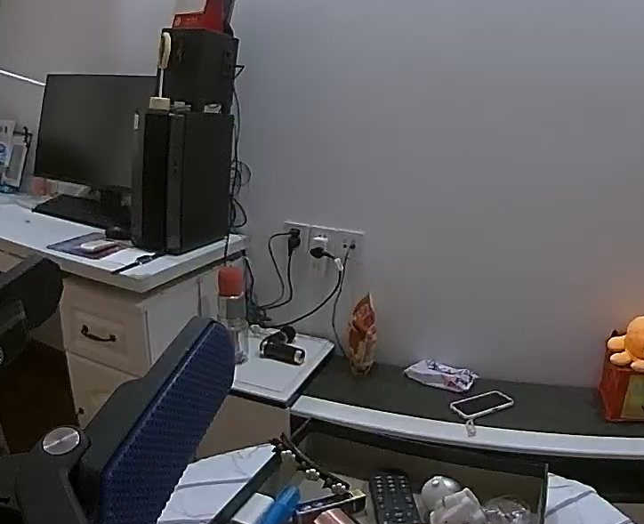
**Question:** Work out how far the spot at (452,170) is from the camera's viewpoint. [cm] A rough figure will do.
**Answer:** The depth is 145 centimetres.

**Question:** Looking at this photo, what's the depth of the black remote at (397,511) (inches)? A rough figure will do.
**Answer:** It's 20 inches away.

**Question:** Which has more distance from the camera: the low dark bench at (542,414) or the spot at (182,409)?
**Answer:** The low dark bench at (542,414) is more distant.

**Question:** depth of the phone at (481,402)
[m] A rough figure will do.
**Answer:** It's about 1.38 metres away.

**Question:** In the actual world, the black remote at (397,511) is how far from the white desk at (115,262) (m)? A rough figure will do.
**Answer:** It's about 0.98 metres.

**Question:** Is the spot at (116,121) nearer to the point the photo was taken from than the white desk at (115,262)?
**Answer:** No

